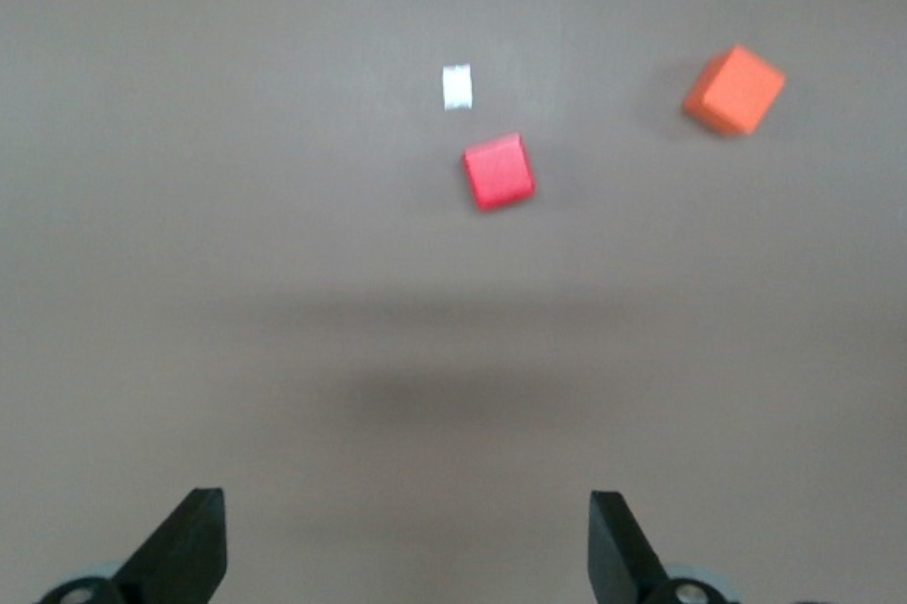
Input: If the robot finishes with the lighter orange-red cube at pixel (734, 90) and moves on to the deep red cube at pixel (498, 172), is its sideways motion in the image to the right or left?
Output: Left.
Input: If columns are counted from the image's right edge, is the lighter orange-red cube at pixel (734, 90)'s column number minus the deep red cube at pixel (498, 172)'s positive or negative?
Output: Negative.
